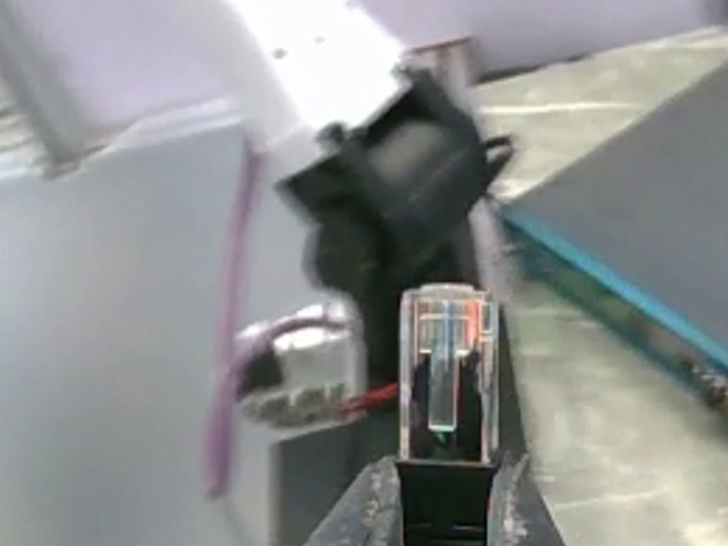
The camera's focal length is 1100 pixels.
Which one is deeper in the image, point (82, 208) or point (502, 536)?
Point (82, 208)
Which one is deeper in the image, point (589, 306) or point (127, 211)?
Point (127, 211)
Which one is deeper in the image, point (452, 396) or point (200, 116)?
Point (200, 116)
